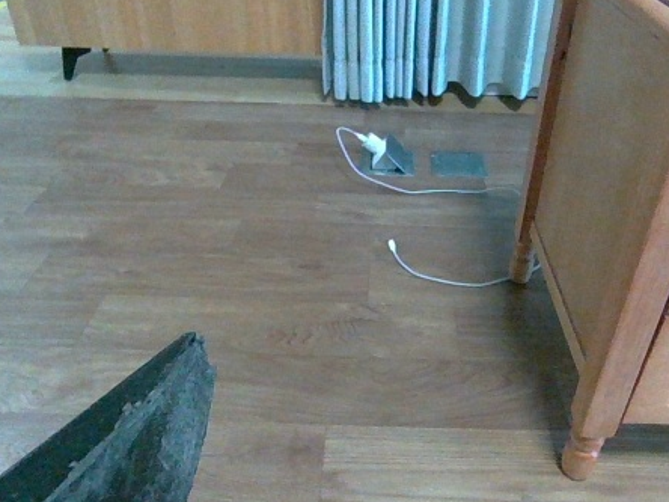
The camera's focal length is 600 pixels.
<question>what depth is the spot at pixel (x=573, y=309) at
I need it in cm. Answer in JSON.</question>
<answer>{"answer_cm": 67.3}</answer>
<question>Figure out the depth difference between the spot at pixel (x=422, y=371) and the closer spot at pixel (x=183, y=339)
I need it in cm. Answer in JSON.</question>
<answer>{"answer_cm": 72.7}</answer>
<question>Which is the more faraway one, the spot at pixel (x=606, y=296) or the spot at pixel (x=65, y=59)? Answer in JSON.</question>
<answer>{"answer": "spot at pixel (x=65, y=59)"}</answer>
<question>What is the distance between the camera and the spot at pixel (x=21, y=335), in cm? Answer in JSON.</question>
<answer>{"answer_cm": 90.2}</answer>
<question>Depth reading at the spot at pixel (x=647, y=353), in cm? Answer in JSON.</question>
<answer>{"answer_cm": 53.0}</answer>
